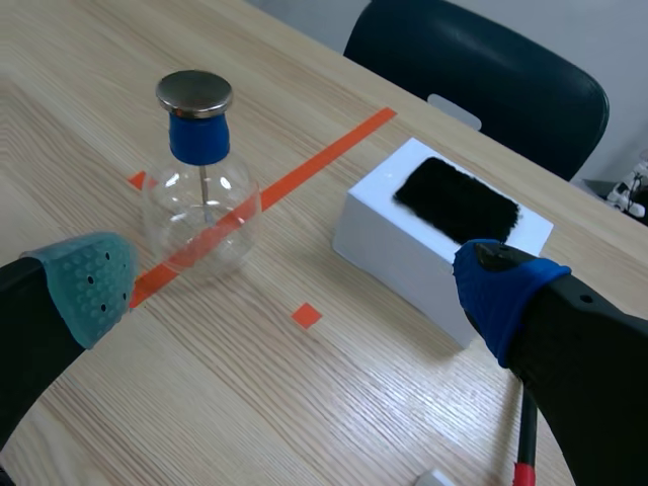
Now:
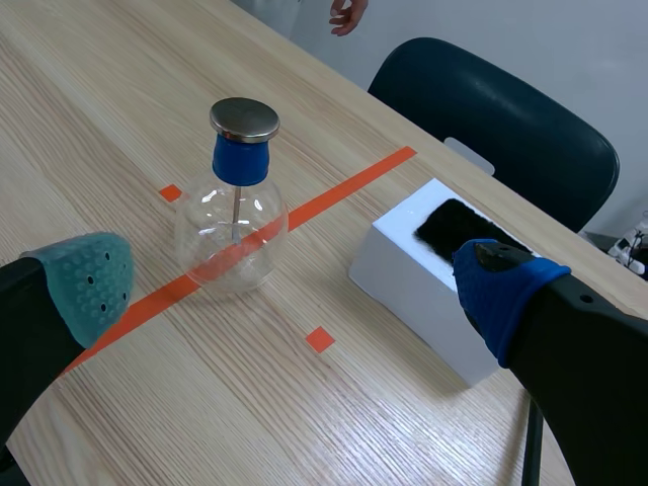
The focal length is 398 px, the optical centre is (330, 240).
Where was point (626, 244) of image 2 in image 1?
[625, 188]
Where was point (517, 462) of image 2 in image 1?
[515, 418]
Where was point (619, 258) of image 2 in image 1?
[618, 203]
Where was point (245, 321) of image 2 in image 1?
[228, 304]
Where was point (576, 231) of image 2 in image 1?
[569, 179]
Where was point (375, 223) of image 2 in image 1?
[351, 190]
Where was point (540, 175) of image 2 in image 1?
[528, 125]
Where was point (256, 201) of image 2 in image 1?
[223, 180]
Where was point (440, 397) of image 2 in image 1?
[434, 361]
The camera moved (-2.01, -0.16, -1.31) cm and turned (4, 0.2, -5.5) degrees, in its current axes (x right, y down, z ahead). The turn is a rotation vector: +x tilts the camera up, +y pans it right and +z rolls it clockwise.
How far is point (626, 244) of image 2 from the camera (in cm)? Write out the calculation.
Match in image 1: (625, 188)
Lens distortion: small
With the camera's turn undone = (625, 188) rotated by (-4, -0.2, 5.5) degrees = (624, 244)
Disparity in x = 624 - 626 = -2 px, too small to triangulate
Depth by eye ≈ 159.5 cm
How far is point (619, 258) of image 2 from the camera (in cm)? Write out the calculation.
Match in image 1: (618, 203)
Lens distortion: small
With the camera's turn undone = (618, 203) rotated by (-4, -0.2, 5.5) degrees = (616, 258)
Disparity in x = 616 - 619 = -3 px, too small to triangulate
Depth by eye ≈ 160.1 cm
